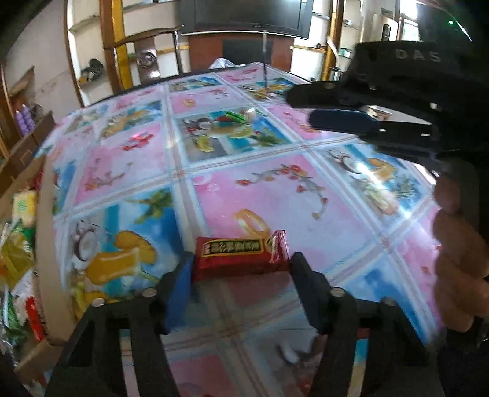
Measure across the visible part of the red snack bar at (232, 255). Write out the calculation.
Real span ≈ 5.9 cm
Edge pixels: (194, 259), (288, 251)
Apparent span = √((288 - 194)² + (259 - 251)²) = 94 px
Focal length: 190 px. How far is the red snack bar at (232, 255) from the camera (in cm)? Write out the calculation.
Distance = focal length · real span / apparent span = 190 · 5.9 / 94 = 11.9 cm
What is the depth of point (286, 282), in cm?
11.8
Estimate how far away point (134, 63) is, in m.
0.919
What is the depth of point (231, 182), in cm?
17.5
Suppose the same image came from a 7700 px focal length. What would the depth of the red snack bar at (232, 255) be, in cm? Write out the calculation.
Distance = focal length · real span / apparent span = 7700 · 5.9 / 94 = 483.3 cm
